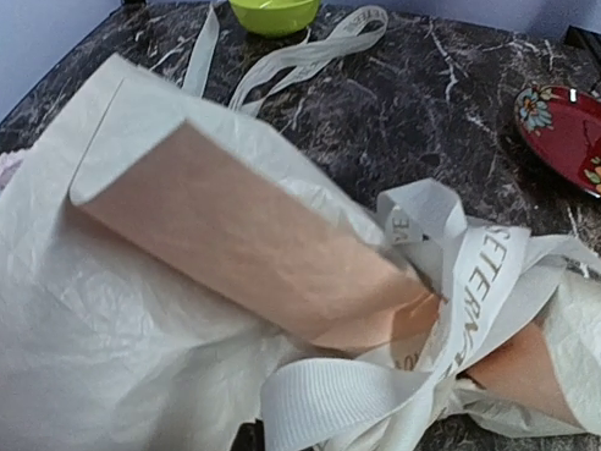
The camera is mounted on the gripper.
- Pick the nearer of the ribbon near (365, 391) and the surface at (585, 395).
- The ribbon near (365, 391) is closer.
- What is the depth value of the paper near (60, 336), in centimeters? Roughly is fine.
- Approximately 11cm.
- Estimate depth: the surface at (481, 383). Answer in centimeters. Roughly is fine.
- Depth: 16cm.
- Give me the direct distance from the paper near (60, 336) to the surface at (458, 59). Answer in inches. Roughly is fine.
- Just about 18in.
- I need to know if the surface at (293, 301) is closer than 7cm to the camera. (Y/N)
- N
